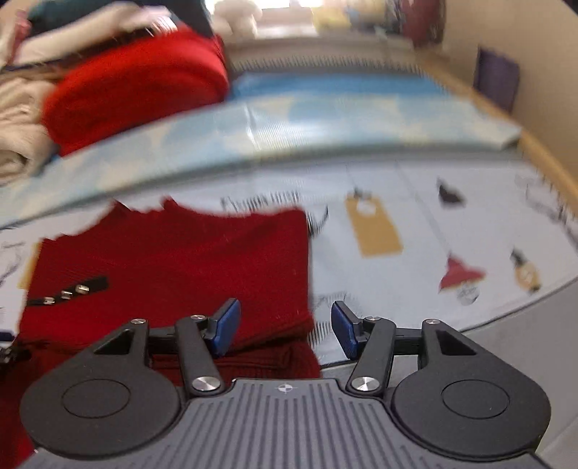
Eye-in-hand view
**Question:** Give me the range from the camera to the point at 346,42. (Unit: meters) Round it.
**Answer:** 0.89 m, roughly.

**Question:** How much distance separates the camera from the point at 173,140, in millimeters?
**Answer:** Approximately 559 mm.

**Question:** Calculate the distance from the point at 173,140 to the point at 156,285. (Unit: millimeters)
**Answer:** About 413 mm, straight-line.

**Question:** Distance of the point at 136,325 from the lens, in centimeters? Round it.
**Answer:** The camera is 8 cm from the point at 136,325.

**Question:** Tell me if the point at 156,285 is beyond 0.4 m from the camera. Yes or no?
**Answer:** No

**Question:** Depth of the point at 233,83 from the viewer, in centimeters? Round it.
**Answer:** 73 cm.

